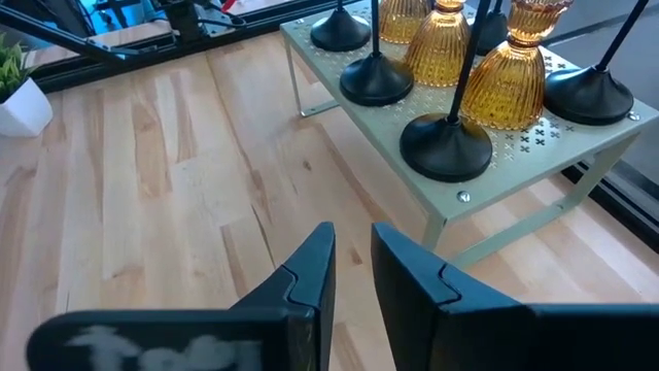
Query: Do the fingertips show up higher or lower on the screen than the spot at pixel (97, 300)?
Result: higher
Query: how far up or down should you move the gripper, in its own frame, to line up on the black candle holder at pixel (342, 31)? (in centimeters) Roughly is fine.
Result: up by 8 cm
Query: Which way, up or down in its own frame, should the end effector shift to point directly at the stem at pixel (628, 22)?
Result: up
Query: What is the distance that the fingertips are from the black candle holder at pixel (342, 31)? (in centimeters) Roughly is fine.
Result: 31 cm
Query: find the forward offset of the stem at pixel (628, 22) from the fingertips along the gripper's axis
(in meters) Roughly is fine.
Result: 0.16 m
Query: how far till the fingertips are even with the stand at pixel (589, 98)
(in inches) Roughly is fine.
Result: 7 in
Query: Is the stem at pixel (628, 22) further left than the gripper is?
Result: no
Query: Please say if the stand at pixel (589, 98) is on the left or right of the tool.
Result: right
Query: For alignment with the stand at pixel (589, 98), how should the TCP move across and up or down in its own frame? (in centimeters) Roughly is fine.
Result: right by 20 cm; up by 3 cm
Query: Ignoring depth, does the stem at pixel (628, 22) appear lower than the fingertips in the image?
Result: no
